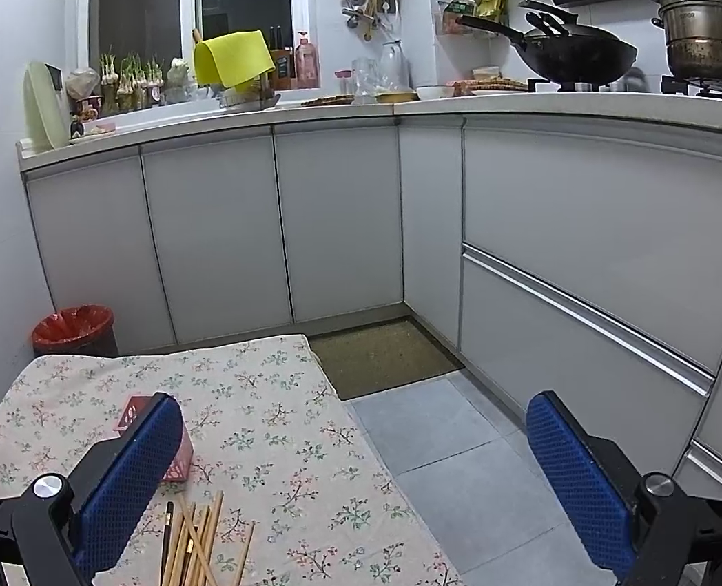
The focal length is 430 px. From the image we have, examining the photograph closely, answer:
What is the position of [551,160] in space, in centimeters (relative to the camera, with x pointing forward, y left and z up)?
(68.7, -34.4, 23.7)

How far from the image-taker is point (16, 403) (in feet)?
1.814

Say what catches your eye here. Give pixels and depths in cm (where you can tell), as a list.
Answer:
- wok (570, 54): 76.5 cm
- mat (384, 357): 133.9 cm
- holder (136, 415)

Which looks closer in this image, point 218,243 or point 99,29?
point 218,243

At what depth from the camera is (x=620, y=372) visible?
24.18 inches

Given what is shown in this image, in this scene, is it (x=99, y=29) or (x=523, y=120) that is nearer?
(x=523, y=120)

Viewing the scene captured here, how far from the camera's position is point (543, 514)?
28.36 inches

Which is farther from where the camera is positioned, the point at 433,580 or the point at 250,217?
the point at 250,217

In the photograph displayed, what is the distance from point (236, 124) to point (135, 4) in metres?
1.047

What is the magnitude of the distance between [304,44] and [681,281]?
1680mm

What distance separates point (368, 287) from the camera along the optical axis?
144.5 centimetres

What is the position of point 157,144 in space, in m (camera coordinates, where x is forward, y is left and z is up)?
(1.056, 0.577, 0.419)

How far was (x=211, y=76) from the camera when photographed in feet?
4.084

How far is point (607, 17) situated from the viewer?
0.905 metres

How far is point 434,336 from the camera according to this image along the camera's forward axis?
52.79 inches

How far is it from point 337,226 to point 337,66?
0.811 metres

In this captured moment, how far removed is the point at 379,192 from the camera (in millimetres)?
1329

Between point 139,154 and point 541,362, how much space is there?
1162mm
